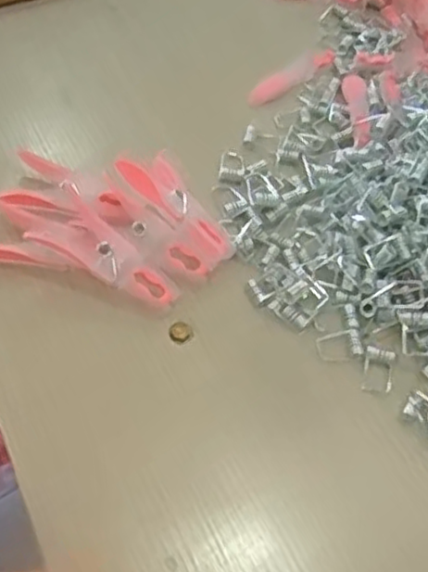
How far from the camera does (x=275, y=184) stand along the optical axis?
39.5 centimetres

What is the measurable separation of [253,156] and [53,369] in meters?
0.18

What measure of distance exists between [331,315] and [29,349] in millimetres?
150

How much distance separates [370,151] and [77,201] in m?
0.17

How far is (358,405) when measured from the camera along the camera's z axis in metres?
0.33

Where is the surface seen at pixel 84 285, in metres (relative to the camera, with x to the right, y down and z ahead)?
(-0.066, -0.001, 0.343)

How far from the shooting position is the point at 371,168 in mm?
387

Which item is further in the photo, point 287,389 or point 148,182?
point 148,182

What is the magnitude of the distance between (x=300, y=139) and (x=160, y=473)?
0.21 meters

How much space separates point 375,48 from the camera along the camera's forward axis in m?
0.47

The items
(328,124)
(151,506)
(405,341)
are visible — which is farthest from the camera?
(328,124)

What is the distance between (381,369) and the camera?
1.121 ft

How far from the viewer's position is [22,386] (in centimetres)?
31.2

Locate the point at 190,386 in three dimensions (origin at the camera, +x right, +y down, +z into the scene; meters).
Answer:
(-0.012, 0.047, 0.331)

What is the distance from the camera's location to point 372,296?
0.35 meters

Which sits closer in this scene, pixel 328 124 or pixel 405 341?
pixel 405 341

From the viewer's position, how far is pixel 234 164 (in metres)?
0.40

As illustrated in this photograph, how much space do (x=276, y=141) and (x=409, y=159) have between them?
0.08 m

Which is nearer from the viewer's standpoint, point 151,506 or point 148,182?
point 151,506

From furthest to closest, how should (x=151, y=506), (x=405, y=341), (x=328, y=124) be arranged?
(x=328, y=124)
(x=405, y=341)
(x=151, y=506)

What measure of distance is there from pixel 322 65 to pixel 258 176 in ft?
0.39

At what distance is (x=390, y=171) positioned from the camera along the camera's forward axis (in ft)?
1.24

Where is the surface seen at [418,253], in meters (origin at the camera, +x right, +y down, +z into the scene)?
(0.103, -0.017, 0.351)
